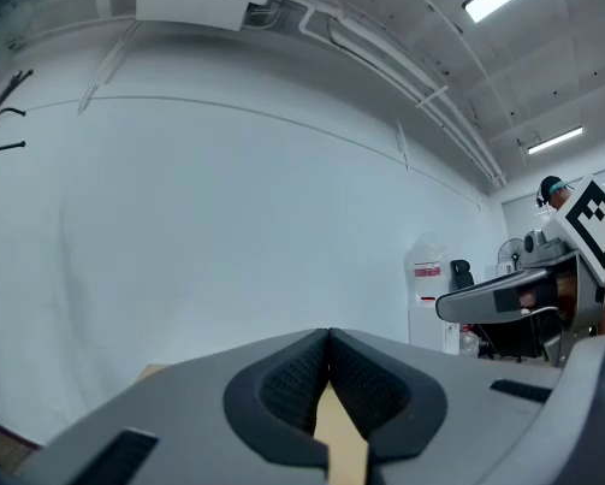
pixel (411, 321) camera distance (meters):
1.3
pixel (431, 148) camera distance (meters):
2.2
pixel (347, 293) camera distance (meters):
1.2
pixel (490, 153) camera distance (meters):
2.0
pixel (315, 190) camera distance (meters):
1.2
